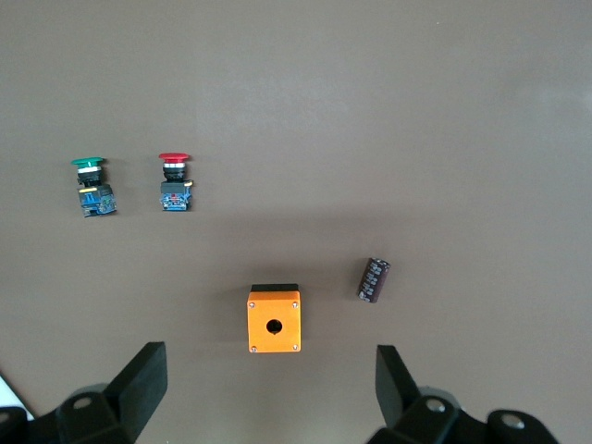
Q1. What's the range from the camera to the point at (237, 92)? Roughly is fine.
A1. 0.49 m.

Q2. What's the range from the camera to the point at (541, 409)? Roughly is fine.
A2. 0.61 m.

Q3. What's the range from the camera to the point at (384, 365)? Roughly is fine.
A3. 0.13 m.

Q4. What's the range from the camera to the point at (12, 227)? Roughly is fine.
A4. 0.52 m.

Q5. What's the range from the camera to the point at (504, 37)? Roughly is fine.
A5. 0.49 m.

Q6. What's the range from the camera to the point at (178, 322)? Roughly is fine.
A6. 0.55 m.

